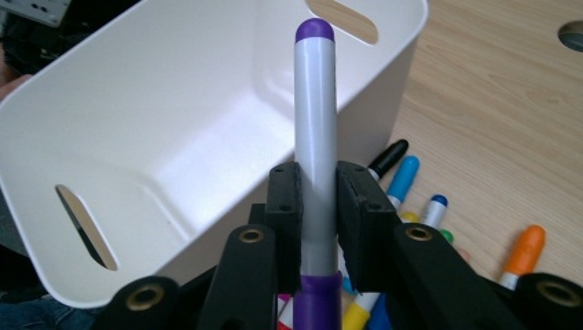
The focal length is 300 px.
### Could you estimate how far pixel <330, 15> is from the camera?
~0.399 m

### Tell me how much more distant pixel <352, 29> is than pixel <68, 187>.
~0.159 m

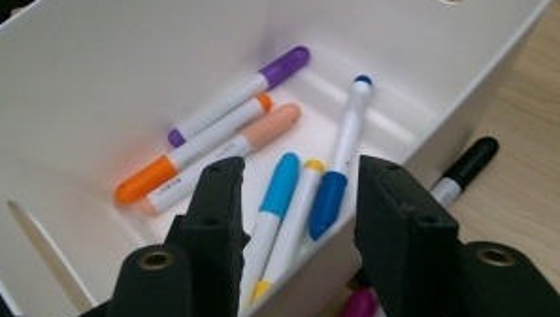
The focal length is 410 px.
### Could you estimate how far pixel <129, 106> is from the camera?
~0.265 m

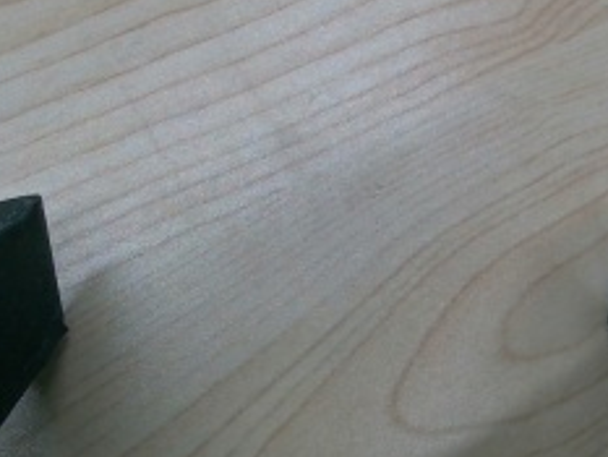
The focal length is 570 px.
### Could you estimate how far pixel <58, 82> is from the camera?
~0.129 m

